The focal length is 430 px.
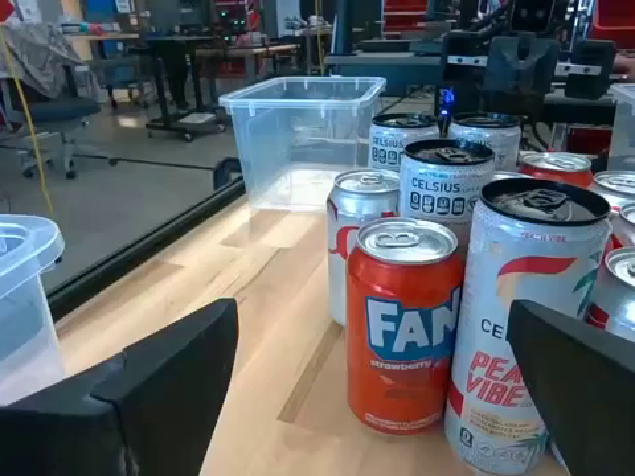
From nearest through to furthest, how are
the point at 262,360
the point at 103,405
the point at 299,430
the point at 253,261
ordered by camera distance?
the point at 103,405, the point at 299,430, the point at 262,360, the point at 253,261

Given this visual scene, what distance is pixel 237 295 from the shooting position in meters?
0.40

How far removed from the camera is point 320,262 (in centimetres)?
44.5

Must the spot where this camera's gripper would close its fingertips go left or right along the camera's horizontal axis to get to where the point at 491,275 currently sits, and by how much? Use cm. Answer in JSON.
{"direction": "right", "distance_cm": 5.9}

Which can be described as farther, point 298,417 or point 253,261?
point 253,261

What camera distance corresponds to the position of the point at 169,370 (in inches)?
2.84

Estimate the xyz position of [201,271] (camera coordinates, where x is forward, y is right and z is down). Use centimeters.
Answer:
(43.8, -11.6, 3.4)

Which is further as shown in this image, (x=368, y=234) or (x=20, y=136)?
(x=20, y=136)

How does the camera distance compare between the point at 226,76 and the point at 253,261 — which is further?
the point at 226,76

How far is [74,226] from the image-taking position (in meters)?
2.76

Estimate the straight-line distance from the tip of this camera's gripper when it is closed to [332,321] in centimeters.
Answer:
25.2

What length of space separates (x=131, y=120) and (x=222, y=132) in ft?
4.10

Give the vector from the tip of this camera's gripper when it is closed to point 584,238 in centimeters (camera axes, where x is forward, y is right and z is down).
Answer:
(5.1, 8.8, -2.0)

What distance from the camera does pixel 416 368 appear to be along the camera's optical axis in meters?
0.23

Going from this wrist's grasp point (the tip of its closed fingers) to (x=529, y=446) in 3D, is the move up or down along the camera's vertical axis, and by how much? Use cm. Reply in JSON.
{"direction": "down", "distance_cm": 8.6}

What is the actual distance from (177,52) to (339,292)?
16.804 feet

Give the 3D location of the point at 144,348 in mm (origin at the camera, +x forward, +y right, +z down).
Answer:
(77, -31, 20)

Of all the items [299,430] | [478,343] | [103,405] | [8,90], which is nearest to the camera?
[103,405]

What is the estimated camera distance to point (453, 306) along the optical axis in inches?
8.37

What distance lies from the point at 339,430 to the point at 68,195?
3.58 meters

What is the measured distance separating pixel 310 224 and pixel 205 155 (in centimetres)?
365.3

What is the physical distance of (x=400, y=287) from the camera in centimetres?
20.5

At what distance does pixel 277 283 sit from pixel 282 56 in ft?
17.45

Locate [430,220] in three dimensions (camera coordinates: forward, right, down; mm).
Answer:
(253, 68, -11)

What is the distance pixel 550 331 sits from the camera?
0.284 ft

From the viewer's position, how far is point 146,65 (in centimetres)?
500.2
